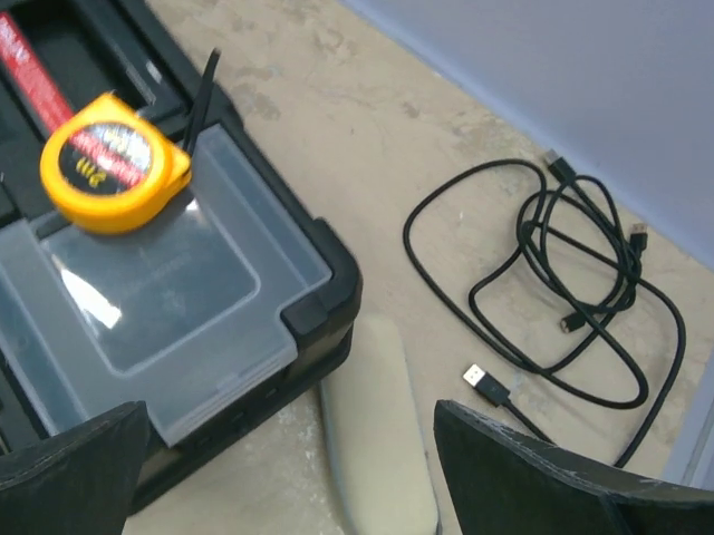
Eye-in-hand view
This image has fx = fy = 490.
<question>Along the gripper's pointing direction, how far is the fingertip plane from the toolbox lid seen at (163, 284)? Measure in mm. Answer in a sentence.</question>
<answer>To be level with the toolbox lid seen at (163, 284), the gripper must still advance 79 millimetres.</answer>
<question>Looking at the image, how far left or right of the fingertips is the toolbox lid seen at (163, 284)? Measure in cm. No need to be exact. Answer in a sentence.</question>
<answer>The left/right gap between the gripper fingers and the toolbox lid seen at (163, 284) measures 6 centimetres to the left.</answer>
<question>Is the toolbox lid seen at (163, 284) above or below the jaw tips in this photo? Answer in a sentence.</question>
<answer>The toolbox lid seen at (163, 284) appears above the jaw tips in the photo.</answer>
